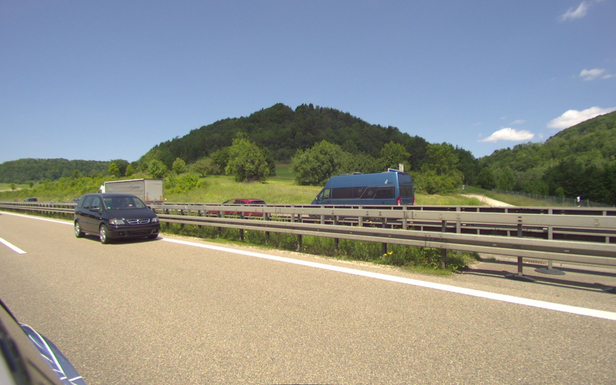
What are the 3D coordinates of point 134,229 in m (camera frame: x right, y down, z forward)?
(-5.77, 1.26, 10.93)

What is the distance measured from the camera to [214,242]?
10684 mm

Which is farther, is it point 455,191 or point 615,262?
point 455,191

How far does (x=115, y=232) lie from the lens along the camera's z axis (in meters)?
10.5

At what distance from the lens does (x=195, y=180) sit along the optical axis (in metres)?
63.9

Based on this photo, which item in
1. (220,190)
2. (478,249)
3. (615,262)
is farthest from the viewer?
(220,190)

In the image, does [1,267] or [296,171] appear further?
[296,171]

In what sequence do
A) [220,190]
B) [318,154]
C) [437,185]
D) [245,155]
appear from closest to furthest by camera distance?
[437,185], [220,190], [318,154], [245,155]

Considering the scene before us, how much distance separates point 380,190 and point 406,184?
2313mm

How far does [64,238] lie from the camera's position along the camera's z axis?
12.0 meters

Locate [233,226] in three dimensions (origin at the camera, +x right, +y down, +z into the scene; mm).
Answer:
(-2292, 1122, 10451)

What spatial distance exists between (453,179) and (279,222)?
10776 mm

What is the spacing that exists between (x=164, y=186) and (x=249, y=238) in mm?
35444

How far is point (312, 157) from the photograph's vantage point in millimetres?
71733

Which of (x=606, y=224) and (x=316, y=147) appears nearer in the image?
(x=606, y=224)

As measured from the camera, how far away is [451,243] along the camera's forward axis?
19.9 feet

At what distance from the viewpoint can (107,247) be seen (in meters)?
9.51

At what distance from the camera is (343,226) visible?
9.05 metres

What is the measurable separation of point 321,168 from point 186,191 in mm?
28435

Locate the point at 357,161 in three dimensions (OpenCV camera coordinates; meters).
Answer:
(12.06, -6.51, 70.75)

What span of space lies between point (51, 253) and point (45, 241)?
11.3 ft

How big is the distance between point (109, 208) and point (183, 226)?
3.27m

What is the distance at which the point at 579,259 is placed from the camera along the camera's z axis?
487cm
